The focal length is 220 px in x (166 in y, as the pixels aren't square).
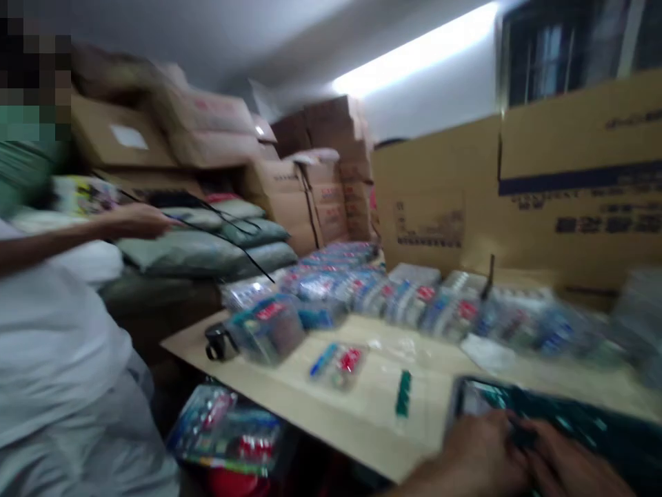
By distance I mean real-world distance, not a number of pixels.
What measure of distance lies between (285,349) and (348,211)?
2.073 metres

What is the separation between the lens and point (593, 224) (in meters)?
0.498

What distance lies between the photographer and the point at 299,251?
1.787 metres

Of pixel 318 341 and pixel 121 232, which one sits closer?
pixel 121 232

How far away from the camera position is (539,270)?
1.956 ft

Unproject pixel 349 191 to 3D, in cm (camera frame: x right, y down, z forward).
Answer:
(19.9, -78.5, 227.3)

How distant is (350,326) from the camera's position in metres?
0.688

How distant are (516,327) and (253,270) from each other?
1231 mm

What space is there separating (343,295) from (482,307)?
1.348 feet

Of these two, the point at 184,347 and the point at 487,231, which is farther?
the point at 184,347

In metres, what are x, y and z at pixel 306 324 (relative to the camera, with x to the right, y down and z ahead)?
(-0.075, 0.314, 0.686)

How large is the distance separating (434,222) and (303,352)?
66.9 centimetres

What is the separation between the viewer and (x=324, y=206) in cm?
198.0

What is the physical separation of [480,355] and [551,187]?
1.812 ft

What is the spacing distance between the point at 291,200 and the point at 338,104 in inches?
48.29

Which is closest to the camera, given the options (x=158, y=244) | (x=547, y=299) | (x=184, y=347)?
(x=547, y=299)

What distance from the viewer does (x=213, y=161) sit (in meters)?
1.370

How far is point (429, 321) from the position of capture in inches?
21.92

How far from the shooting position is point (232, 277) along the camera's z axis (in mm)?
1264

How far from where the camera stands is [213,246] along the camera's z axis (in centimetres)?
104.0

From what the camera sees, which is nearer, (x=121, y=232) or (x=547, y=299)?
(x=121, y=232)

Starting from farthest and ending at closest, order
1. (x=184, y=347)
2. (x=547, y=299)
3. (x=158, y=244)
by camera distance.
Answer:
(x=158, y=244), (x=184, y=347), (x=547, y=299)

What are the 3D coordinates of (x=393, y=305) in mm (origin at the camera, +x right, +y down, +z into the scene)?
(179, 213, 614)
